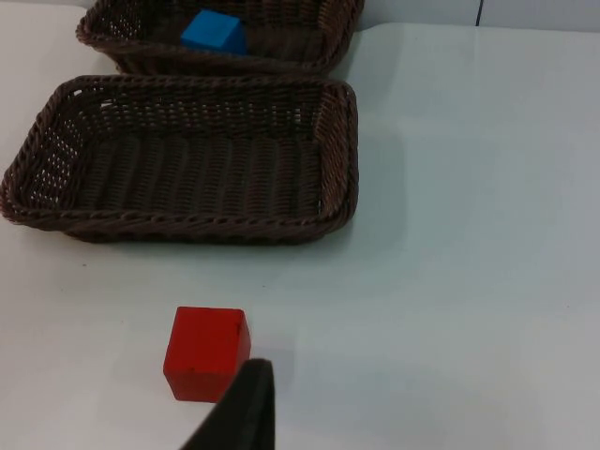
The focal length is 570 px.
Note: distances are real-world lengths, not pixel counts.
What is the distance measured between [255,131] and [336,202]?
0.165 metres

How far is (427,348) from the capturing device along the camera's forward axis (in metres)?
0.429

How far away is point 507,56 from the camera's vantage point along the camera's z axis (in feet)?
2.192

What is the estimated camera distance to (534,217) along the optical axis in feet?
1.663

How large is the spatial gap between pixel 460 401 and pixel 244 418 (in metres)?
0.346

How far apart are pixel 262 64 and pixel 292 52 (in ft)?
0.366

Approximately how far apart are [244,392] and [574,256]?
44.8cm

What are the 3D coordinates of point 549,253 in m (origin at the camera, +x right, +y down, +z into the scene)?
(0.209, 0.010, 0.481)

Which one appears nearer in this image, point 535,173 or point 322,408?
point 322,408

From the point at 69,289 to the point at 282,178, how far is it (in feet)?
0.686

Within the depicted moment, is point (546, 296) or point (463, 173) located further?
point (463, 173)

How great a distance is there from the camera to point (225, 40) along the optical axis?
1.956 feet

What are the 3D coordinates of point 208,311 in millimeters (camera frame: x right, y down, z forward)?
(-63, 49, 398)

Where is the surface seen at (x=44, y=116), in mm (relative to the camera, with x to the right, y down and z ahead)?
(-235, -115, 533)

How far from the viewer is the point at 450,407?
399mm

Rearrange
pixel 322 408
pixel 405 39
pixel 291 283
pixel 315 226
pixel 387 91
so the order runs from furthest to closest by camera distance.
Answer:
1. pixel 405 39
2. pixel 387 91
3. pixel 291 283
4. pixel 315 226
5. pixel 322 408

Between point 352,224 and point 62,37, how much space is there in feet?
1.597

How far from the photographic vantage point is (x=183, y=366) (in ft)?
1.227

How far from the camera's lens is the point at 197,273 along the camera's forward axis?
48.5 cm

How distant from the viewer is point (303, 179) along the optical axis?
0.532m

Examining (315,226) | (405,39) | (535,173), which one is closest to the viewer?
(315,226)

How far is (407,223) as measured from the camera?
510mm
